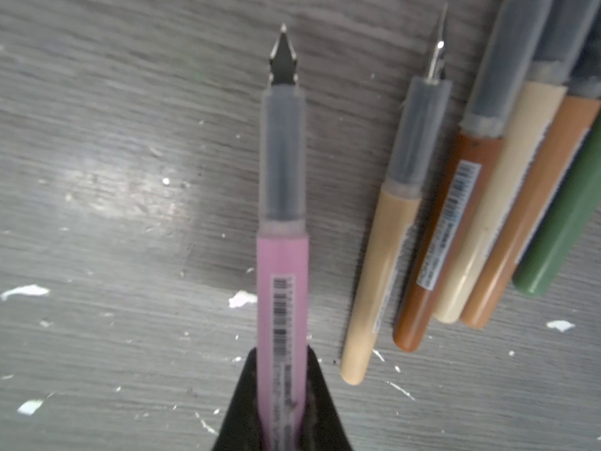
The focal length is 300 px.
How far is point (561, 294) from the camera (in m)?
0.121
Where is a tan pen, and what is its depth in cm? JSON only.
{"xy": [427, 97], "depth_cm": 8.0}
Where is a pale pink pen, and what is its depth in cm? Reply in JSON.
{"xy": [283, 237], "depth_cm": 6.3}
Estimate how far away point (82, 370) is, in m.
0.120
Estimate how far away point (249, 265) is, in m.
0.105
